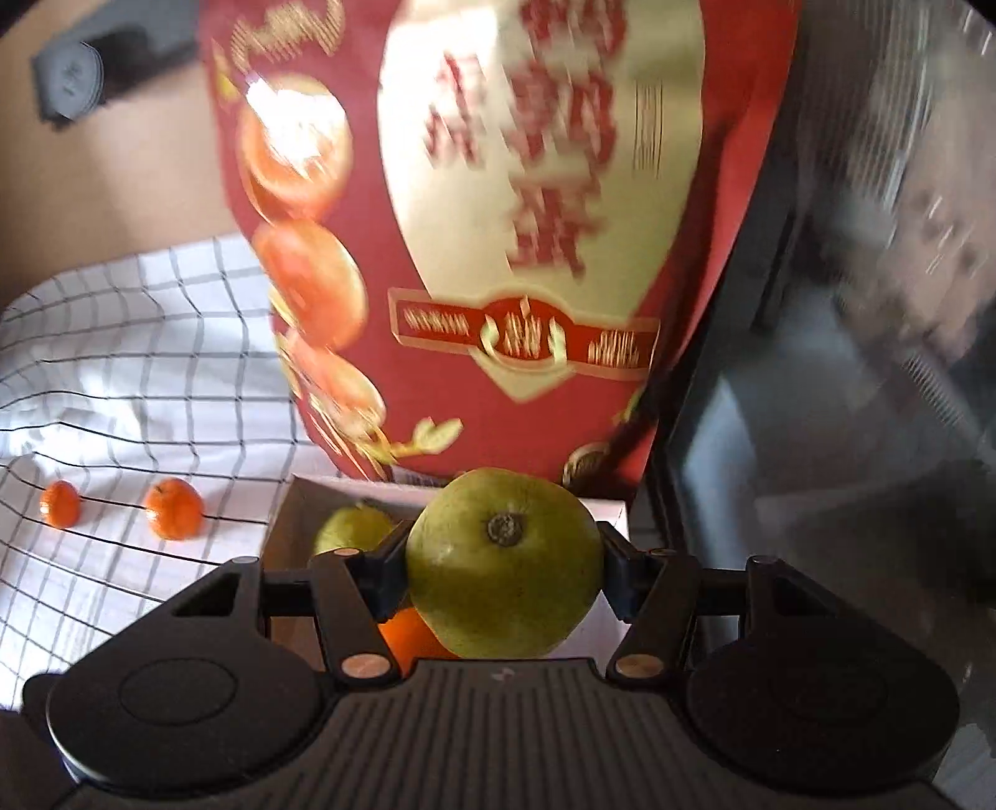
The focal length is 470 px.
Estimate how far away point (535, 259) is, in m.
0.174
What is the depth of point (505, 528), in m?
0.101
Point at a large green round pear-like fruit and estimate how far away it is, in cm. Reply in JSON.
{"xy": [505, 561], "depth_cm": 9.9}
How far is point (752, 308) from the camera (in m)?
0.241
